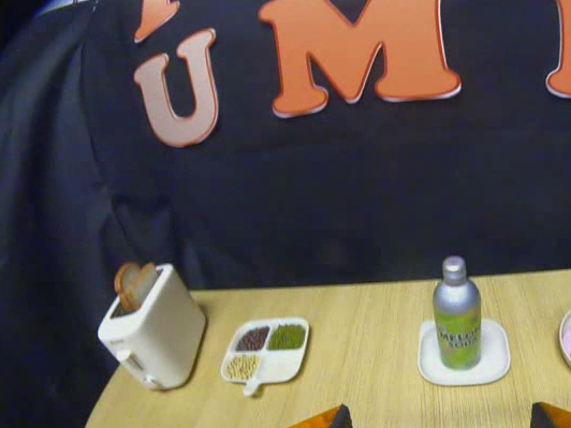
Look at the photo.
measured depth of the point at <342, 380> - 477 millimetres
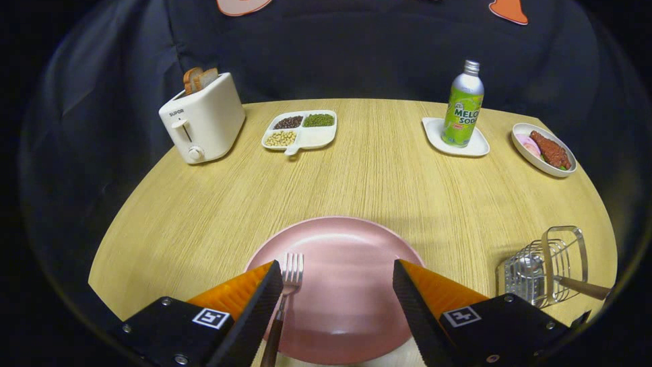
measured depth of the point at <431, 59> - 517 millimetres
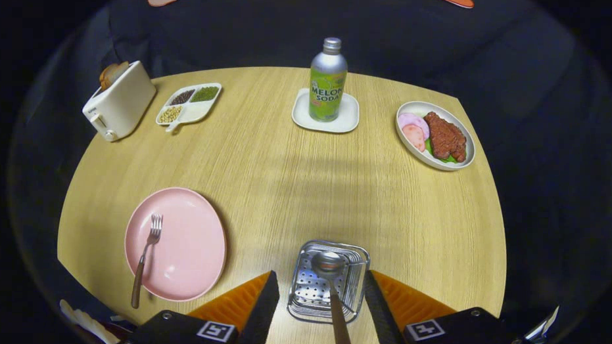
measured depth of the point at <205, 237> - 291 millimetres
